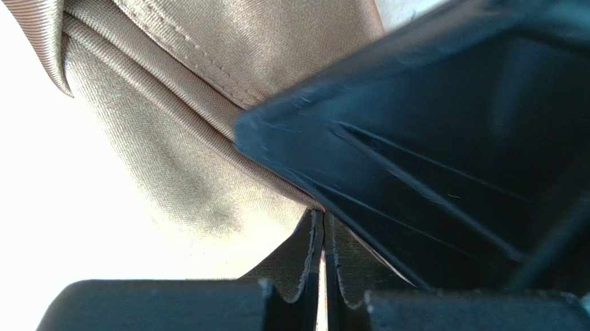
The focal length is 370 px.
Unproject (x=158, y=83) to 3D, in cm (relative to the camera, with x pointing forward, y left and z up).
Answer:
(12.3, 4.4, 2.7)

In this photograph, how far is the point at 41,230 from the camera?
140 mm

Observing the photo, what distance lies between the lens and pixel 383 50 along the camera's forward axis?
69mm

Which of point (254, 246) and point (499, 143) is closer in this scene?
point (499, 143)

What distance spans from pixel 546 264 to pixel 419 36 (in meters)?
0.045

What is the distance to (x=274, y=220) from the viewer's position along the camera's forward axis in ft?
0.518

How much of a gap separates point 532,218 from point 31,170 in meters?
0.145

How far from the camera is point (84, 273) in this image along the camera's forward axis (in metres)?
0.155

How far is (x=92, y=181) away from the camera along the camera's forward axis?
13.4 centimetres

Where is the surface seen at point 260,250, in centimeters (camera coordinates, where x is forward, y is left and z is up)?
(16.5, 1.5, -3.8)

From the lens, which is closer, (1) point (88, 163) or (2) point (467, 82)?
(2) point (467, 82)

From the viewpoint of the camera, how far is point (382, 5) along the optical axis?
128 millimetres

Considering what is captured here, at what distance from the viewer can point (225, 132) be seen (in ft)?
0.435

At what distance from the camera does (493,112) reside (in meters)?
0.063

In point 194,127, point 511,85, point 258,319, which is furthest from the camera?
point 194,127

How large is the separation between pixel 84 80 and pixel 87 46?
1.0 cm

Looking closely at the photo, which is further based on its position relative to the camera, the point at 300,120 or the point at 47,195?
the point at 47,195

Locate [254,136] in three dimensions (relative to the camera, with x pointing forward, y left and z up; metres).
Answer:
(0.101, 0.011, 0.008)

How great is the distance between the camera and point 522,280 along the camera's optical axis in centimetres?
6.4

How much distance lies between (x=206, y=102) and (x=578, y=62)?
4.12 inches

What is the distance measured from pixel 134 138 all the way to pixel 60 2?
4.4cm

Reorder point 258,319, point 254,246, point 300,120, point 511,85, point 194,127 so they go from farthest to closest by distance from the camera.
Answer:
1. point 254,246
2. point 194,127
3. point 300,120
4. point 511,85
5. point 258,319

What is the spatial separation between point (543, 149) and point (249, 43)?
0.092 meters
